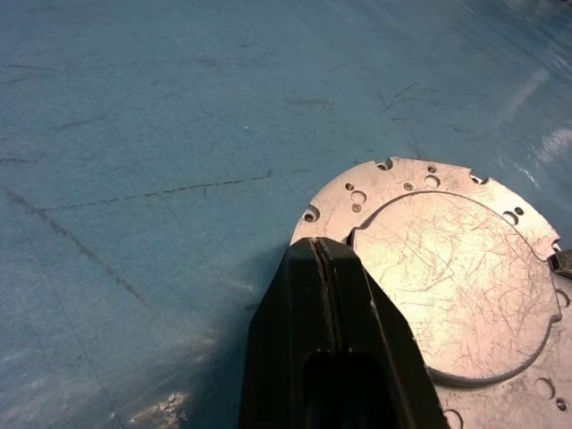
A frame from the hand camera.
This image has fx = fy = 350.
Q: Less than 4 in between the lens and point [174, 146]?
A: No
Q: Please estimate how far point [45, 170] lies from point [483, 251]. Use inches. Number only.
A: 6.2
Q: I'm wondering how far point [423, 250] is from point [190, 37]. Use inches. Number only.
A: 7.7
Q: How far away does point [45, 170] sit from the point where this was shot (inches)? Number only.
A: 5.3
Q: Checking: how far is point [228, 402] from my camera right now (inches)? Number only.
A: 4.3
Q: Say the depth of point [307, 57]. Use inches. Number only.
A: 10.0
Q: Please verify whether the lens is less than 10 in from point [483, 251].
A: Yes
